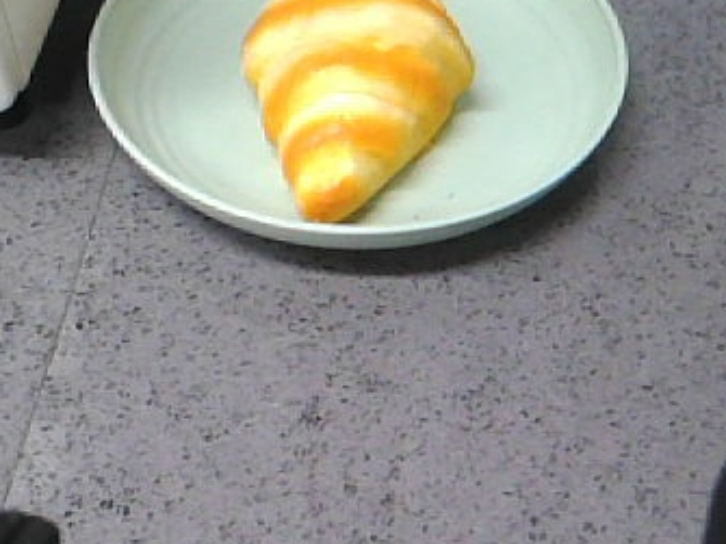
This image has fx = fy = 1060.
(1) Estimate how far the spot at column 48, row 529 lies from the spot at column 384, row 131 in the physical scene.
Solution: 26.1 centimeters
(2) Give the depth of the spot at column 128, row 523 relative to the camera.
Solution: 29.8 centimeters
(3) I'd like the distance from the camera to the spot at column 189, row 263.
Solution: 36.2 centimeters
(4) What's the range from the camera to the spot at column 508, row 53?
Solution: 42.7 centimeters
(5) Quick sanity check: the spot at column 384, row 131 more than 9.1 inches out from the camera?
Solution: yes
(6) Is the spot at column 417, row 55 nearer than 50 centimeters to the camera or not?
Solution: yes
